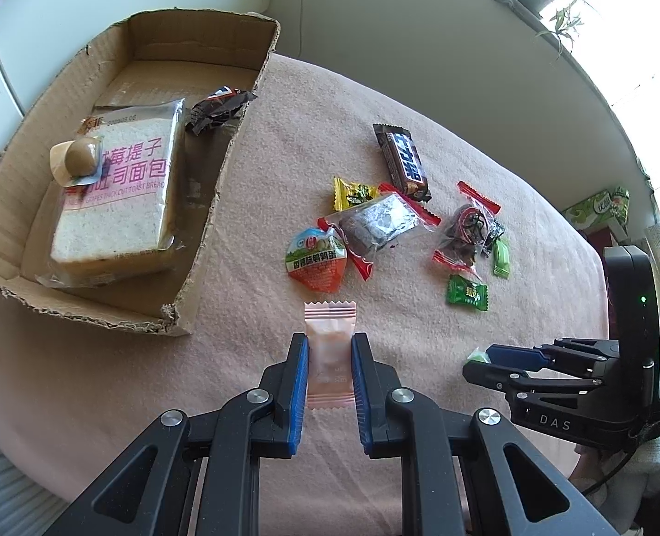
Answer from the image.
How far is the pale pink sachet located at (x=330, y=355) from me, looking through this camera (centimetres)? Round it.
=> 12
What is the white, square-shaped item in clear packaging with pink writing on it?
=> It looks like a packaged loaf of sliced bread.
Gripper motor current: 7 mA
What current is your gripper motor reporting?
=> 7 mA
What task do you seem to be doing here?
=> Picking up packaged snacks, probably to box them
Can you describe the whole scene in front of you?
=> A table covered with a pinkish cloth holds a scattering of small wrapped snacks, with an open cardboard box on the left containing a few food items. My gripper is in the foreground holding a small packet, and another black gripper is visible on the right.
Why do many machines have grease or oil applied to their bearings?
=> Lubrication reduces friction and wear, so the moving parts run smoothly and last longer.
